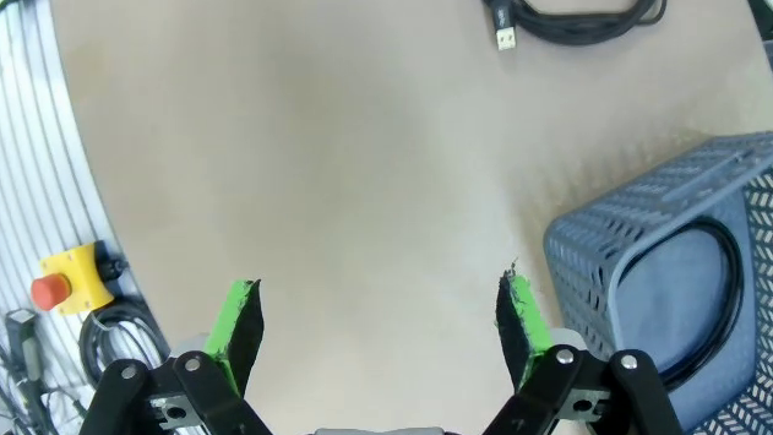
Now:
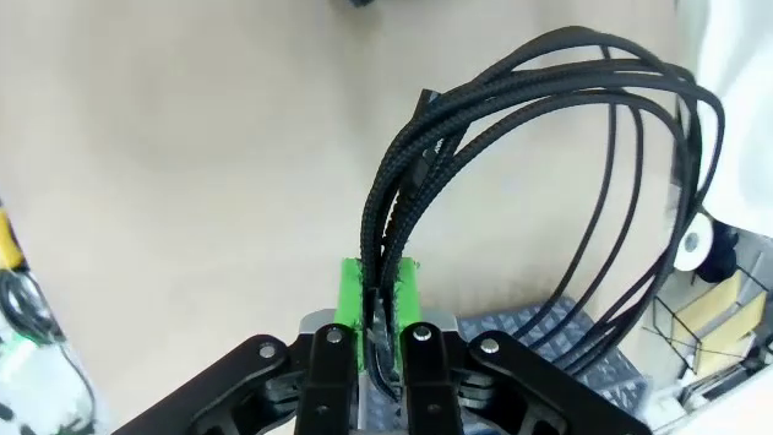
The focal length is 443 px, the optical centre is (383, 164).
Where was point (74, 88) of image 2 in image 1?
[184, 17]
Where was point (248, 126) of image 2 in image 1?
[373, 6]
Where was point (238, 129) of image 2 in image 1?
[364, 10]
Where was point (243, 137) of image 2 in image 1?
[370, 17]
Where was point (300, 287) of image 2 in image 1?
[460, 176]
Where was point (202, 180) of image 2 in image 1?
[334, 71]
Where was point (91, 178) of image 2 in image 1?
[205, 105]
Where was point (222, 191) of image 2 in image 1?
[357, 78]
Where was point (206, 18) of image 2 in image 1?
out of view
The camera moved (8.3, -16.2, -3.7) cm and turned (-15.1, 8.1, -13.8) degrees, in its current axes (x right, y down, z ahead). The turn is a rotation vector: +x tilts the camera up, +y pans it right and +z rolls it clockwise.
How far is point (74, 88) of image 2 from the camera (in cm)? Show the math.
Match in image 1: (184, 17)
Lens distortion: too large to triangulate
Depth ≈ 27.1 cm
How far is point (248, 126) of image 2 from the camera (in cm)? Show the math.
Match in image 1: (373, 6)
Lens distortion: small
With the camera's turn undone = (373, 6) rotated by (15.1, -8.1, 13.8) degrees = (364, -149)
Parallax in y = -149 - 126 = -275 px
Pixels from centre = -149 - 164 = -313 px
Depth = (focal length · move down - pixels from centre · move ahead) / parallax = (443 · (-16.2) - (-313) · (-3.7)) / (-275) = (-7176.6 - 1158.1) / (-275) = -8334.7 / (-275) = 30.3 cm
